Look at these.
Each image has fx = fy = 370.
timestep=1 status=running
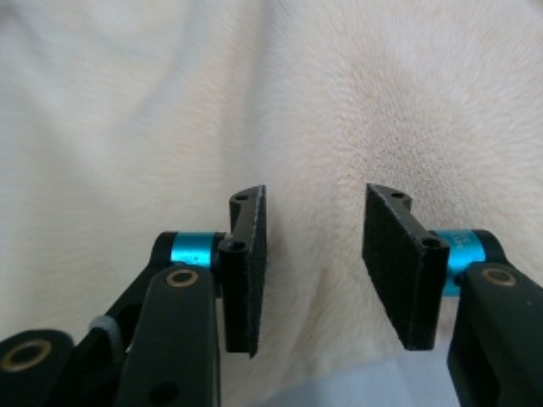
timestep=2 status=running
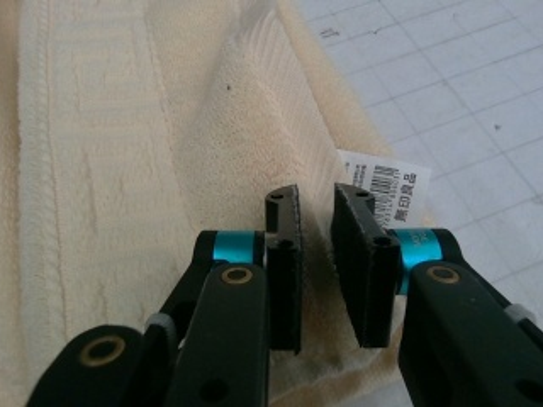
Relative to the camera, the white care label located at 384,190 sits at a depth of 10.7 cm.
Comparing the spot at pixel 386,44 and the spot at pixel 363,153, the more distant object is the spot at pixel 386,44.
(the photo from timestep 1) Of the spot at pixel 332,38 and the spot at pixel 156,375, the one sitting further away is the spot at pixel 332,38.
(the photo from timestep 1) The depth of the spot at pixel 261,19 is 20.6 cm.
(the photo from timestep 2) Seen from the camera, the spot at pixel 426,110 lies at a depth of 14.3 cm.
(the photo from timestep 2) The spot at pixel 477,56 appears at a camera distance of 15.4 cm.
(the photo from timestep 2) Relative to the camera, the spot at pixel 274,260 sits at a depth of 7.5 cm.
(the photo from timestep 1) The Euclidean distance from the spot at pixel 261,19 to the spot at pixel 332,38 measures 4.2 cm.
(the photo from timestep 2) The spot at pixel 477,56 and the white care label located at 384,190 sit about 9.2 cm from each other.
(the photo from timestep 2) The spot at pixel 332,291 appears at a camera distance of 9.4 cm.
